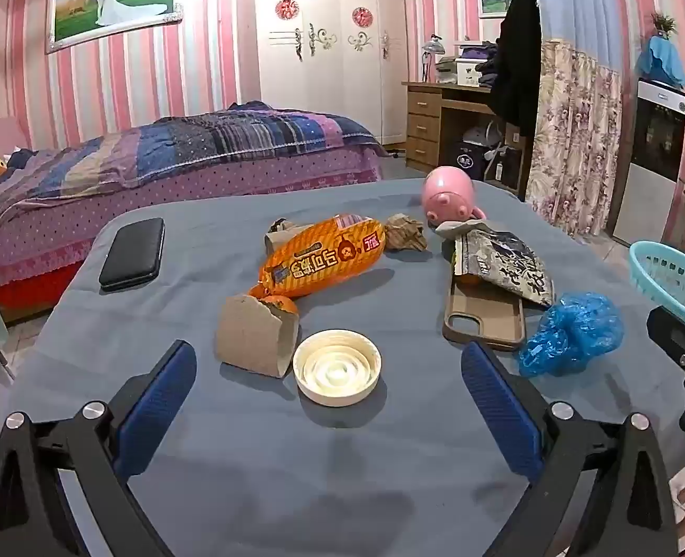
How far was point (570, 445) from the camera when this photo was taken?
53mm

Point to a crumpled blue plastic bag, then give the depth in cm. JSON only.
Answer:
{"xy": [570, 332], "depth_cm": 20.8}

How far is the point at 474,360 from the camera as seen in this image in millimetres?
102

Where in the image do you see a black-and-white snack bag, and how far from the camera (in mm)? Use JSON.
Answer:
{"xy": [503, 260], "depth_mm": 308}

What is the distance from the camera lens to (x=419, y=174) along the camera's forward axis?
96.17 inches

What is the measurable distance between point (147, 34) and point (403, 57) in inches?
98.96

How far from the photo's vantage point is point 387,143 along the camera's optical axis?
10.014 feet

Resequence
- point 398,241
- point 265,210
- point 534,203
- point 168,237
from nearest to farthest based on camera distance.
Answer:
point 398,241 → point 168,237 → point 265,210 → point 534,203

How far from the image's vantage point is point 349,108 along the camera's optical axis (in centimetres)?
269.5

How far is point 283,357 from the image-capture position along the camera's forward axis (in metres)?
0.229

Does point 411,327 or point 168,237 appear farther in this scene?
point 168,237

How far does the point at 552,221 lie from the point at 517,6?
1245mm

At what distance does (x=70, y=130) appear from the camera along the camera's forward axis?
6.218 feet

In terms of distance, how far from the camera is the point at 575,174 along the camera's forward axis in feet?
3.639

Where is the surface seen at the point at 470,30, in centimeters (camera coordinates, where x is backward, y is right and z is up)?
(-203.7, 115.9, 210.5)

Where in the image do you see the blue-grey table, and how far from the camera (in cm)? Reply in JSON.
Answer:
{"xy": [273, 469], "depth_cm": 17.1}

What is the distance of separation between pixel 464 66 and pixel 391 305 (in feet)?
8.611

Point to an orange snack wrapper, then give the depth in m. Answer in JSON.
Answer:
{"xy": [321, 257], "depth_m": 0.327}

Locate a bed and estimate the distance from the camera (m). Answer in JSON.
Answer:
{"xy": [143, 165], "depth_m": 0.954}

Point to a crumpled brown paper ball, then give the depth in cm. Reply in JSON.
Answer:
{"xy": [406, 231], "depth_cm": 37.0}

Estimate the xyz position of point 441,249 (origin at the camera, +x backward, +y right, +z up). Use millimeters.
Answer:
(-386, 122, 34)

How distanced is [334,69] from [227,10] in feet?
4.064

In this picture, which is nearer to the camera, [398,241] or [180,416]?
[180,416]
